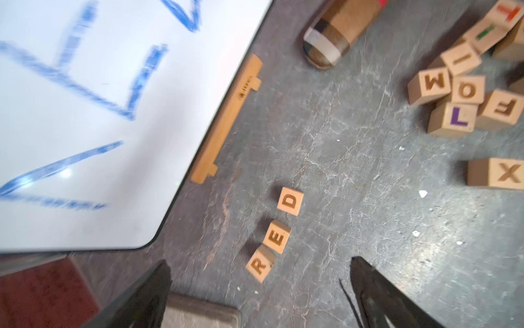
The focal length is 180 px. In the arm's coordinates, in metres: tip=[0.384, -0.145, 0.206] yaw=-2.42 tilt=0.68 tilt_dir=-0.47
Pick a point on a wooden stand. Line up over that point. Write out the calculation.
Wooden stand: pixel (246, 82)
Going straight down, the gripper lands at: (297, 217)
Error right in the image ≈ -0.061 m
Error up in the image ≈ 0.185 m
Image right, in the arm's axes = (cos(yaw), sin(yaw)) = (cos(-2.42), sin(-2.42)) = (-0.751, -0.661)
Image up, in the arm's axes = (-sin(yaw), cos(yaw)) = (0.661, -0.751)
Move = error right × image right + error up × image up = -0.061 × (-0.751, -0.661) + 0.185 × (0.661, -0.751) = (0.168, -0.099) m
New position = tip + move = (0.384, -0.145) + (0.168, -0.099) = (0.552, -0.244) m
Distance to move = √(0.168² + (-0.099)²) = 0.195 m
Lined up to begin with (within 0.02 m)? 0.195 ≥ 0.02, so no
